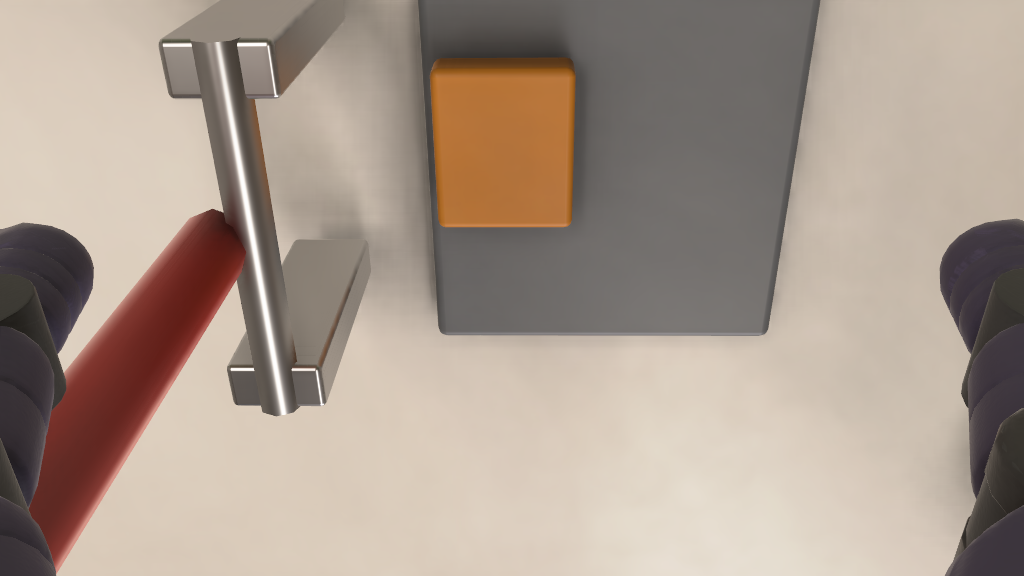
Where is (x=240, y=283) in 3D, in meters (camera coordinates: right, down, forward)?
(-0.078, -0.001, 0.250)

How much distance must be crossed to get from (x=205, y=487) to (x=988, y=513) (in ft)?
1.350

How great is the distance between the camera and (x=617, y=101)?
1.035 feet

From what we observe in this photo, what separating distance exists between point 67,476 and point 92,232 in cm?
24.1

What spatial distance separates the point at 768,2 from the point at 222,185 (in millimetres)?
191

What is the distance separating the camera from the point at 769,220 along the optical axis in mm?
338

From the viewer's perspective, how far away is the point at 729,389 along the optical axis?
1.312 feet

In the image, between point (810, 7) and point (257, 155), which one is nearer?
point (257, 155)

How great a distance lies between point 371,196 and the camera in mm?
356

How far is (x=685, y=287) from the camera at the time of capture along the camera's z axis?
0.353 meters

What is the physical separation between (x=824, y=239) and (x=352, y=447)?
23.8 centimetres

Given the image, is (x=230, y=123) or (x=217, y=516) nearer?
(x=230, y=123)

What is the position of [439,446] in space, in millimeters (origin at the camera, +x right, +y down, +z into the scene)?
(-35, 77, 420)

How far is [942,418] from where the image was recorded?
406 millimetres

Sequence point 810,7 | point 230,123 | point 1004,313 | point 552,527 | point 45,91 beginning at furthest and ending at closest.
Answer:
point 552,527 > point 45,91 > point 810,7 > point 230,123 > point 1004,313

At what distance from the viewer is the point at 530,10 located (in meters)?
0.300

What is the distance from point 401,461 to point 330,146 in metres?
0.164

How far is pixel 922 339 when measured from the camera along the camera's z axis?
38.4cm

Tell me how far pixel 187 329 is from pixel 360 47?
0.522 feet

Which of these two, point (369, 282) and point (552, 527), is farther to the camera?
point (552, 527)

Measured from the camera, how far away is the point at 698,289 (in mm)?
353

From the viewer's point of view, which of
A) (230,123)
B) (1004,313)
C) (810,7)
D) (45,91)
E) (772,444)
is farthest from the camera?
(772,444)

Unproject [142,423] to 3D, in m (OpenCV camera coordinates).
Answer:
(-0.077, 0.028, 0.181)
